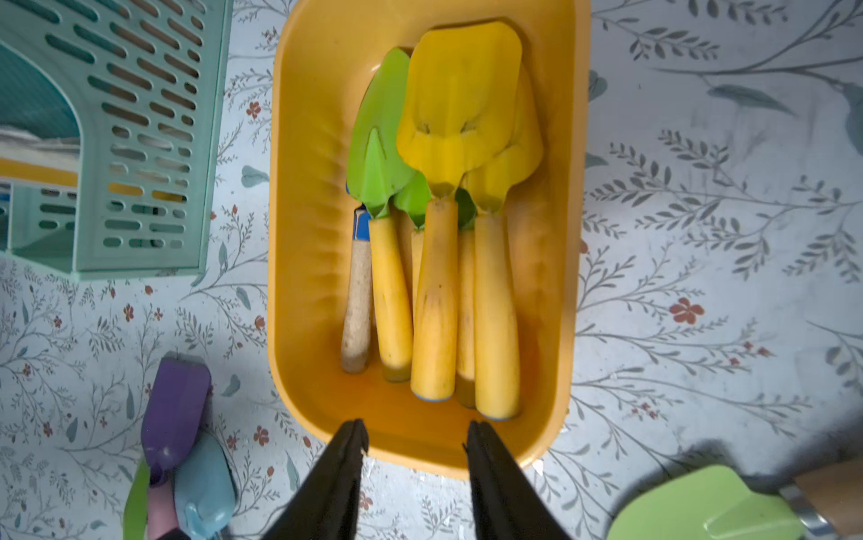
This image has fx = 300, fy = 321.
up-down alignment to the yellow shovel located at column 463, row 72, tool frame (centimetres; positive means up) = 10.2
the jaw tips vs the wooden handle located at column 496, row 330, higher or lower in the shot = lower
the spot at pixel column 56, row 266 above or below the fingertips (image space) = above
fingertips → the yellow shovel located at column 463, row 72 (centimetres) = 16.5
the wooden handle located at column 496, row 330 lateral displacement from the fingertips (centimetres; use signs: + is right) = 3.9
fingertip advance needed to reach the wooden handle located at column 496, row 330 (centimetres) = 6.4
